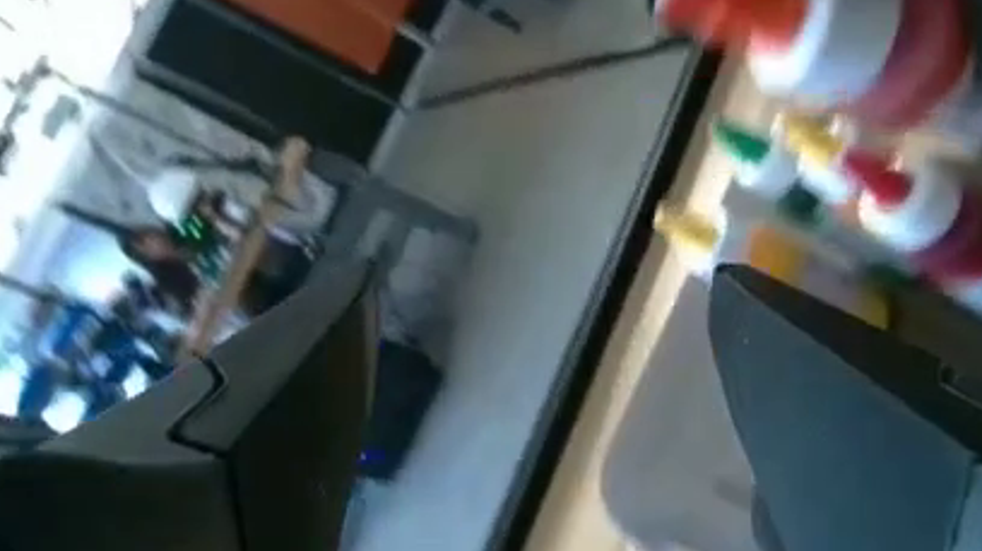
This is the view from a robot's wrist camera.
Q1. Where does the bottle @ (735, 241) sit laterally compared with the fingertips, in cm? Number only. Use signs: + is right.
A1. 9.5

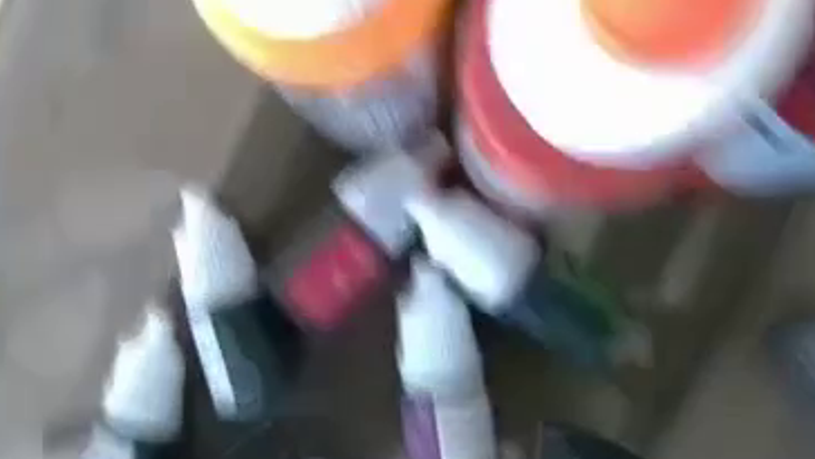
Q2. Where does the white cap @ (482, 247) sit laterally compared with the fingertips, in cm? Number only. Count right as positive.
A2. 1.2

